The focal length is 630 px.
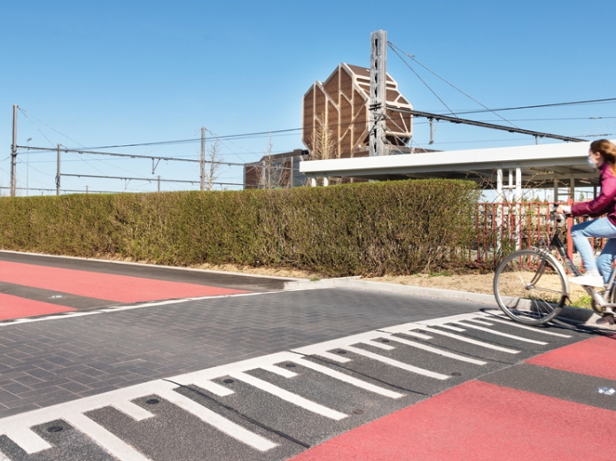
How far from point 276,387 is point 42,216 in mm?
21314

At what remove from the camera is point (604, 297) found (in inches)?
255

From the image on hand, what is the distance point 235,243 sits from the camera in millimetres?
16204

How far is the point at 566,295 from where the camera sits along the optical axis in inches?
272

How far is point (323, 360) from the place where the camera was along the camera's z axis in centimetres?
547

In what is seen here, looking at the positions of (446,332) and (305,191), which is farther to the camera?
(305,191)

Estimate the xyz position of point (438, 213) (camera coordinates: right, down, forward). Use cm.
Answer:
(259, -34, 1244)

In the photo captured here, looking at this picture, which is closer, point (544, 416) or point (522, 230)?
point (544, 416)

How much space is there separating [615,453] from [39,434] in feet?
10.9

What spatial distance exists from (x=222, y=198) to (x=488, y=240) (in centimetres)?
701

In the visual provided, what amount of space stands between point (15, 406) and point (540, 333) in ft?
17.1

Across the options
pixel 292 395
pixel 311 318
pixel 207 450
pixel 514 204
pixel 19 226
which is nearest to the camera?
pixel 207 450

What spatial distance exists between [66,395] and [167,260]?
14.0 meters

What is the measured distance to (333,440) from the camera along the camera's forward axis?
12.2 ft

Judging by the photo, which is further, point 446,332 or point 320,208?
point 320,208

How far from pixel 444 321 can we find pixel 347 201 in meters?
6.28

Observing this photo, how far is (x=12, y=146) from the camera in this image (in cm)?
3792

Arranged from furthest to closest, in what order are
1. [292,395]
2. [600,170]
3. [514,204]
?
[514,204]
[600,170]
[292,395]

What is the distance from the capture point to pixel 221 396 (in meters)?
4.46

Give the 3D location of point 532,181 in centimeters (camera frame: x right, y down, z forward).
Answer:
(909, -198, 2530)

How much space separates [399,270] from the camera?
12945 millimetres

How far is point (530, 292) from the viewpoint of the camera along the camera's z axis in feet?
24.0

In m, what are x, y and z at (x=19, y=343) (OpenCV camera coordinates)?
(-2.85, 1.12, 6.34)
